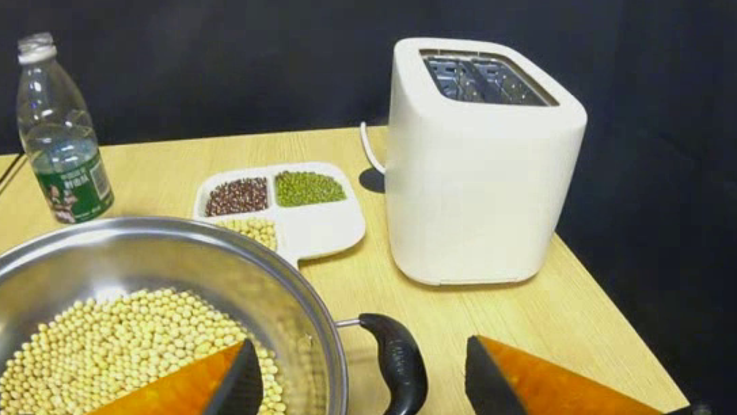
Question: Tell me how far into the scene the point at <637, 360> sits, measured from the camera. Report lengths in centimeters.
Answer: Somewhere near 25.7 centimeters.

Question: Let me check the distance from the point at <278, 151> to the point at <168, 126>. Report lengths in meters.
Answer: Roughly 0.222 meters.

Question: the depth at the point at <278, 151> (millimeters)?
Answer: That's 518 millimeters.

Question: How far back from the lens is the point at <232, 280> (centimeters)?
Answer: Looks like 26.1 centimeters.

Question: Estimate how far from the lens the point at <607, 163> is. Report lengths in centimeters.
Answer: It's roughly 72.0 centimeters from the lens.

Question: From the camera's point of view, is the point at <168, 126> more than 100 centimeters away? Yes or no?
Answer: No.

